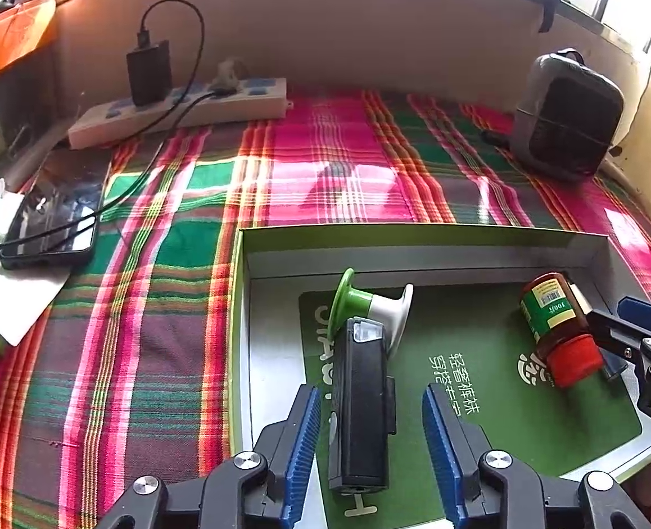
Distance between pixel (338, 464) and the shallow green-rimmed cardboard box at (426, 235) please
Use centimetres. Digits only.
12.2

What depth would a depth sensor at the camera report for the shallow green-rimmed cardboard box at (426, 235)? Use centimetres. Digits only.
17.7

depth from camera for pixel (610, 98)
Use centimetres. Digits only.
23.6

